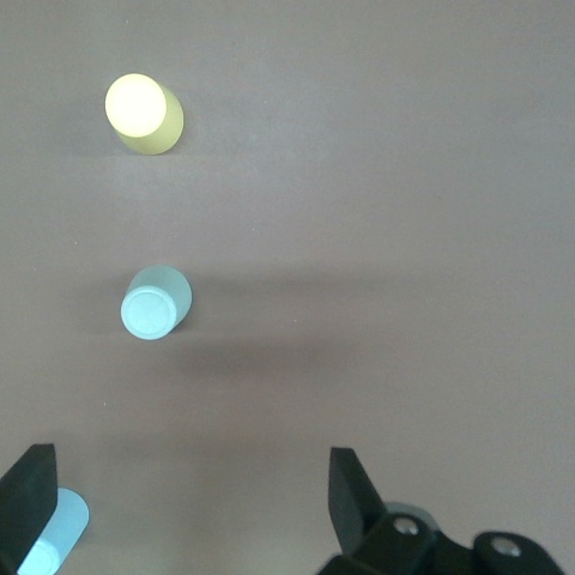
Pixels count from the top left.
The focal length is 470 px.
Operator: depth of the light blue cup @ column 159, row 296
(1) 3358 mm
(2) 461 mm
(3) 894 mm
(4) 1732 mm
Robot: 2
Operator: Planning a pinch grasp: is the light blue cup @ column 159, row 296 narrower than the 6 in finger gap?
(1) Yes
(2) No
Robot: 1
